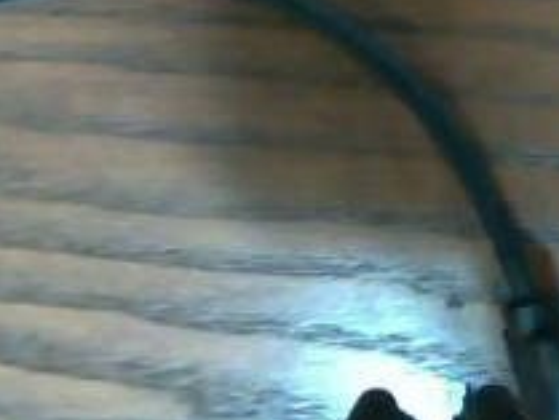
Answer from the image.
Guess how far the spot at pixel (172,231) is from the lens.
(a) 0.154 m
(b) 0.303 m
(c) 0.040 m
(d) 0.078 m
a
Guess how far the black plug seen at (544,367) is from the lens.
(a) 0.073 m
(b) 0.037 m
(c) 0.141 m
c
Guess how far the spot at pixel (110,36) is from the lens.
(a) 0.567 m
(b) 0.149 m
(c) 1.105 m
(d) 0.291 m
b
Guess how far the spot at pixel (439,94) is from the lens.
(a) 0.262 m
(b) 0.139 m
b
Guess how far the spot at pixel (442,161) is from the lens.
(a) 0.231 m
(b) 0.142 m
b
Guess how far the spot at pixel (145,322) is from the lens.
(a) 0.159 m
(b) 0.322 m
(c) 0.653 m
a
